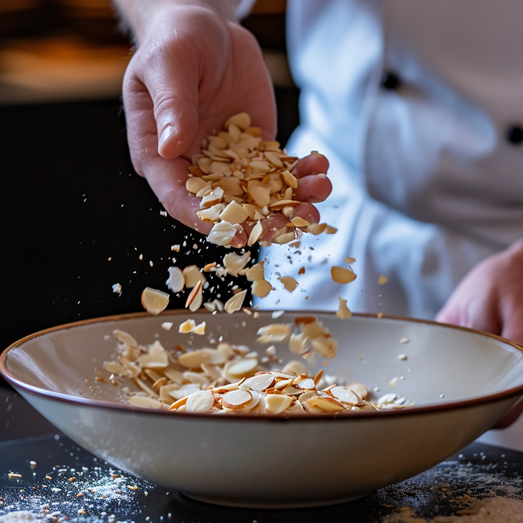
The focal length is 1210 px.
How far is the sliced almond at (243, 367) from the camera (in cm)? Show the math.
Opposite edges: (224, 373), (257, 364)
Real size ≈ 2.3 cm
Apparent size = √((257 − 224)² + (373 − 364)²) = 34 px
Distance = focal length × real size / apparent size = 1210 × 2.3 / 34 = 81.9 cm
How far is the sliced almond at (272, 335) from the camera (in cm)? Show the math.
Opposite edges: (256, 334), (291, 331)
Real size ≈ 2.2 cm
Apparent size = √((291 − 256)² + (334 − 331)²) = 35 px
Distance = focal length × real size / apparent size = 1210 × 2.2 / 35 = 76.1 cm
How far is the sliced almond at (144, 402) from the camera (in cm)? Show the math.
Opposite edges: (129, 400), (163, 405)
Real size ≈ 2.2 cm
Apparent size = √((163 − 129)² + (405 − 400)²) = 34 px
Distance = focal length × real size / apparent size = 1210 × 2.2 / 34 = 78.3 cm
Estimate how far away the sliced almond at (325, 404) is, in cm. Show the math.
Opposite edges: (303, 405), (342, 405)
Real size ≈ 2.2 cm
Apparent size = 342 − 303 = 39 px
Distance = focal length × real size / apparent size = 1210 × 2.2 / 39 = 68.3 cm
